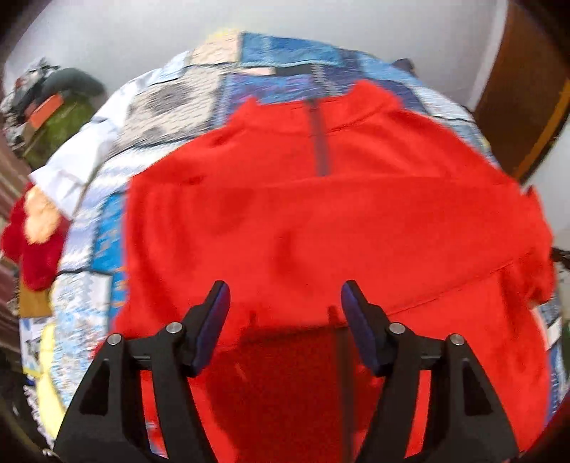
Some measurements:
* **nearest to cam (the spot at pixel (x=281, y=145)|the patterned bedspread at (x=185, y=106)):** The spot at pixel (x=281, y=145)
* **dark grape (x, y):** No dark grape in view
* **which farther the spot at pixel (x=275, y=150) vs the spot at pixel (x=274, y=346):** The spot at pixel (x=275, y=150)
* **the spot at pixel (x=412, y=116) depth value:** 22 centimeters
